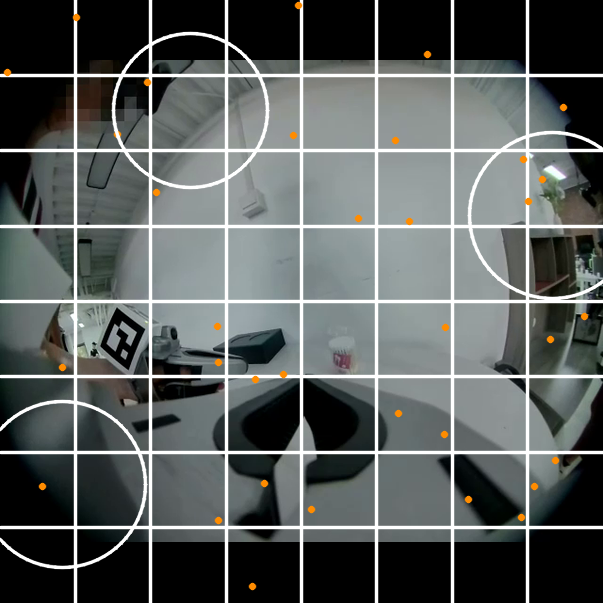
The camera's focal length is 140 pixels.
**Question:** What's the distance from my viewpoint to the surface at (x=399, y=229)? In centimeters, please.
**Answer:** Roughly 38.0 cm

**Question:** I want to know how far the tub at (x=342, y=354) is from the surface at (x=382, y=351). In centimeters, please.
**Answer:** Roughly 14.6 cm

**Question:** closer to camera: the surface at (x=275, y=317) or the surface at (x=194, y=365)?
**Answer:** The surface at (x=194, y=365)

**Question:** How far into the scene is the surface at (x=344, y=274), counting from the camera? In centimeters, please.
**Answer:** Roughly 45.3 cm

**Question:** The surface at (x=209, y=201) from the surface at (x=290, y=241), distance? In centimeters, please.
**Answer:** Roughly 52.7 cm

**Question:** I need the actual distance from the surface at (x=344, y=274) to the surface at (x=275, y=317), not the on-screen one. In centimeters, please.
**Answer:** Roughly 29.9 cm

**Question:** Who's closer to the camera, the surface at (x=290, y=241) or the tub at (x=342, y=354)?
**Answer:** The tub at (x=342, y=354)

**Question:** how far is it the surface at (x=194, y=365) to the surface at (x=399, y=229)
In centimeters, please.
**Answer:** Roughly 58.4 cm

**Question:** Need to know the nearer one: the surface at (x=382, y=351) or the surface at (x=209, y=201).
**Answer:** The surface at (x=382, y=351)

